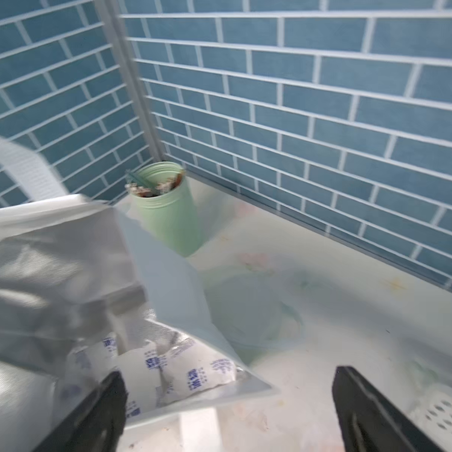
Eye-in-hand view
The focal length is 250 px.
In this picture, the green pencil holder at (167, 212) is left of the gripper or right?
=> left
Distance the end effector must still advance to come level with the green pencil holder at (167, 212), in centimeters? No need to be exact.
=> 37
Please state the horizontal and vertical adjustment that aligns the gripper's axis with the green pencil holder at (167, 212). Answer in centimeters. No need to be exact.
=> left: 11 and down: 9
